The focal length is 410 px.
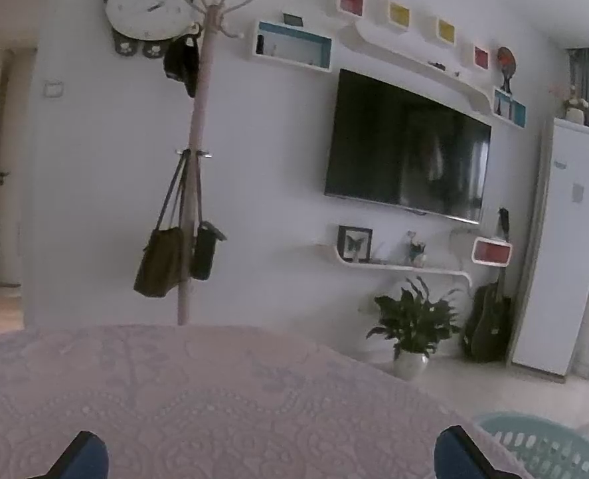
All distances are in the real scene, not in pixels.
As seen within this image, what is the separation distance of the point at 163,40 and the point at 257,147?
626 mm

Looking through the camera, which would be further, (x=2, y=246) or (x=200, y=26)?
(x=2, y=246)

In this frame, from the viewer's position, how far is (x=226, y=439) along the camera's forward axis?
0.25 m

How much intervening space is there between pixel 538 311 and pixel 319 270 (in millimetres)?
1527

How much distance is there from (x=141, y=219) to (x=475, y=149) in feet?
6.00

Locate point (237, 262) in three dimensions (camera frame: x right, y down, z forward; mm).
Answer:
(-252, 101, 1800)

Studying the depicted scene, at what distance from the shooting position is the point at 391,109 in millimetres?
1933

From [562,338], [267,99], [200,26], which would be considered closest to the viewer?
[200,26]

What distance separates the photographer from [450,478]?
0.08m

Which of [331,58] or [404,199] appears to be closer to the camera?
[331,58]

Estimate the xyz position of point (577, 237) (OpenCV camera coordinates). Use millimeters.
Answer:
(1802, -108, 2171)

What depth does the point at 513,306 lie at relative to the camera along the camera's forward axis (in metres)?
2.46

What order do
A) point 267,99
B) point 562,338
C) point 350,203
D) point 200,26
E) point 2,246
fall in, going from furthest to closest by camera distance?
point 2,246
point 562,338
point 350,203
point 267,99
point 200,26

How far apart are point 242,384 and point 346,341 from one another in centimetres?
181.8

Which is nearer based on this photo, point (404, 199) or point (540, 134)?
point (404, 199)

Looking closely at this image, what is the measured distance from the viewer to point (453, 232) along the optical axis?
2279mm

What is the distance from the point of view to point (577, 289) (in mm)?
2182

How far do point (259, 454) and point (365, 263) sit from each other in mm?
1772

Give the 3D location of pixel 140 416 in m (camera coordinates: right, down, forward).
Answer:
(-0.114, 0.127, 0.266)

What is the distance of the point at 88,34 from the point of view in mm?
1406

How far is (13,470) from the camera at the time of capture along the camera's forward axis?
17.7 cm

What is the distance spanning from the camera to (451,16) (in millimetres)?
2033

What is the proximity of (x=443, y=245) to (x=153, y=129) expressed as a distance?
5.400ft
